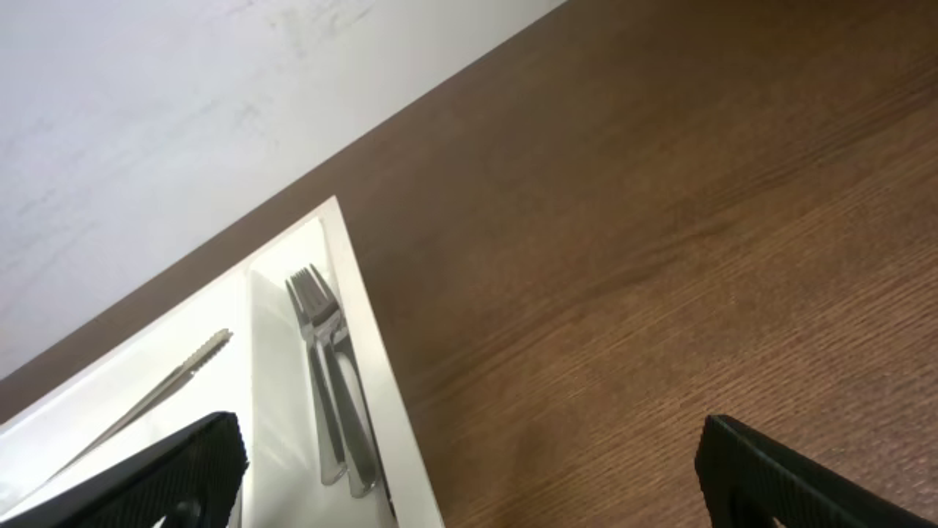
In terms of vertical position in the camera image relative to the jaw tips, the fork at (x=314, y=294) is further up.
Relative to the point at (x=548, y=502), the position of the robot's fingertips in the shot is higher.
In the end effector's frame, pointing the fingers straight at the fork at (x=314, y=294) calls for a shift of 11.9 centimeters left and 10.5 centimeters down.
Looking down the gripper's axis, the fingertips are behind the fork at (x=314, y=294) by 25.4 centimeters.
